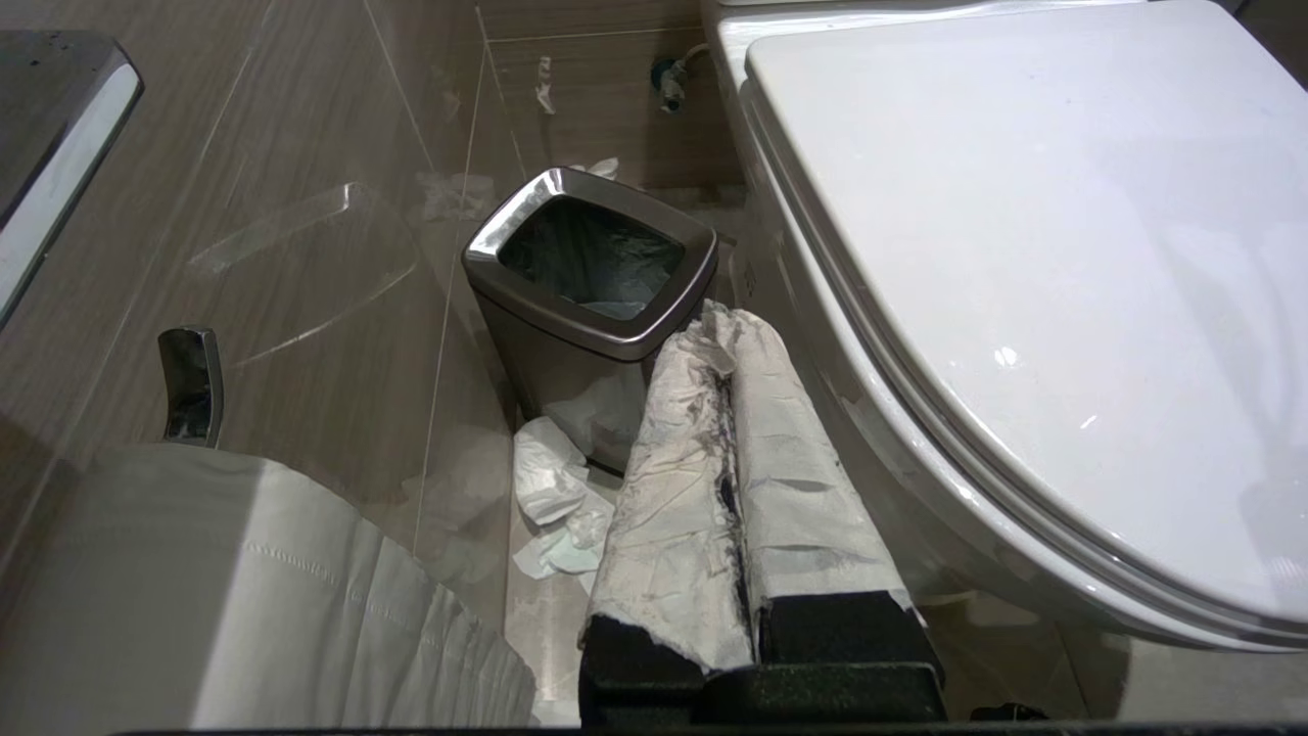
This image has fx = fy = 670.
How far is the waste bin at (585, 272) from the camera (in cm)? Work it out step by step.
Physical size: about 29.2 cm
Edges: (522, 407), (626, 187)
Apparent size = sqrt((626 - 522)^2 + (407 - 187)^2) = 243 px
Depth = focal length * physical size / apparent size = 670 * 29.2 / 243 = 80.5 cm
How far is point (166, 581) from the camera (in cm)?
15.9
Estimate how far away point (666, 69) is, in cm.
97.0
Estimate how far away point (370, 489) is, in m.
0.42
